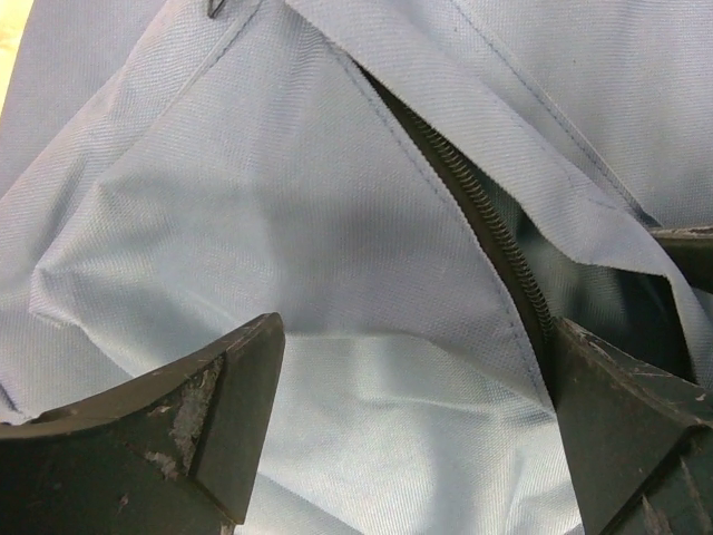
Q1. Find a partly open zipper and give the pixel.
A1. <487, 223>

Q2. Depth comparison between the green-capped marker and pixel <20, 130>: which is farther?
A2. can't see any green-capped marker

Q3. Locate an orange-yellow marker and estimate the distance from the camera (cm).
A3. orange-yellow marker not found

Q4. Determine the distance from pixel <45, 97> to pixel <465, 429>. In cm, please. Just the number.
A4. 19.1

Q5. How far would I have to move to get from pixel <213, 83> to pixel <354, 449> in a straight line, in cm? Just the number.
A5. 13.7

